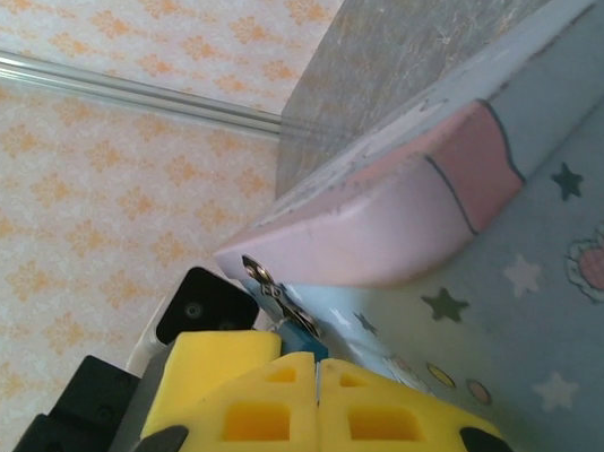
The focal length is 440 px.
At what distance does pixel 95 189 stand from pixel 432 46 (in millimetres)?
595

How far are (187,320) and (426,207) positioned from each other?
167 mm

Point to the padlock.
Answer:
[303, 344]

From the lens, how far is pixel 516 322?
0.233 feet

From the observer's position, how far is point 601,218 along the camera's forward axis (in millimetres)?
74

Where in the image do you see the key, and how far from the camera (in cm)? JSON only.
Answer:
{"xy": [287, 309], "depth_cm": 13.4}

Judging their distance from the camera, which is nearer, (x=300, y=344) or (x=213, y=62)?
(x=300, y=344)

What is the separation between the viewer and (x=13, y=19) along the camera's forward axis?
63.6cm

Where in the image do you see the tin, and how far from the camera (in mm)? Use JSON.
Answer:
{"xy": [592, 227], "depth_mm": 74}

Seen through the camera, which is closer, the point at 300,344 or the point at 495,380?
the point at 495,380

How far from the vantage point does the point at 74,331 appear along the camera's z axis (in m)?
0.66

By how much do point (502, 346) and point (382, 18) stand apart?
405mm

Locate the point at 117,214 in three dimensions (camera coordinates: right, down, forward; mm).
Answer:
(-296, -19, 724)

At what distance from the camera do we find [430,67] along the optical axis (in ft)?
1.03

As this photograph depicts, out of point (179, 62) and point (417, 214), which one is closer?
point (417, 214)

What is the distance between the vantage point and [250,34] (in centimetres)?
62.7

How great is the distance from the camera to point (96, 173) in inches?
28.76

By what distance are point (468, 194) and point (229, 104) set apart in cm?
78.4

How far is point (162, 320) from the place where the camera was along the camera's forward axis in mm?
202

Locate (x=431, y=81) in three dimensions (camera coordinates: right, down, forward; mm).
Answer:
(94, -104, 312)
